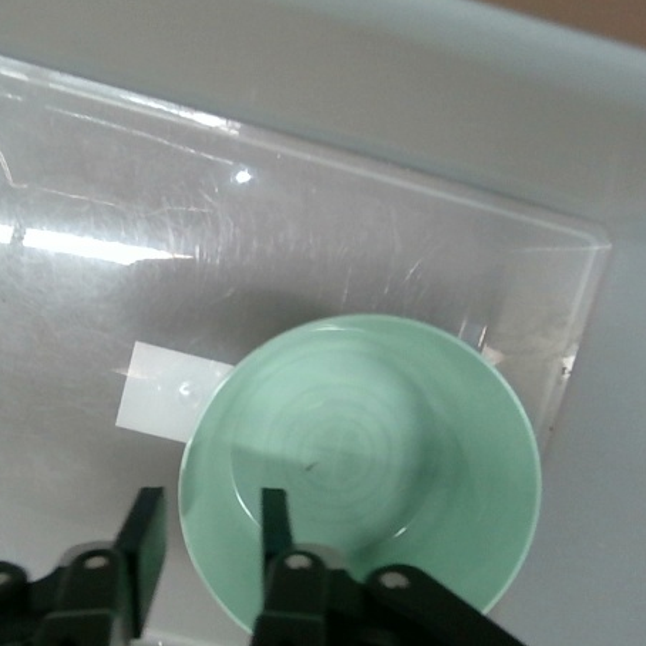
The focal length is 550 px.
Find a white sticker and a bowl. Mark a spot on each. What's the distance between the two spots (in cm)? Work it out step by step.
White sticker: pixel (162, 392), depth ~ 22.3 cm
Bowl: pixel (383, 441), depth ~ 22.8 cm
Offset in the image plane ~ 9.3 cm
Depth offset = 22.8 - 22.3 = 0.5 cm
Total distance = sqrt(offset in the image plane**2 + depth offset**2) = sqrt(9.3**2 + 0.5**2) = 9.3 cm
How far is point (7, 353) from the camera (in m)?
0.219
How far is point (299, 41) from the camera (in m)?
0.142
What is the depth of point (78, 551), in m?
0.122
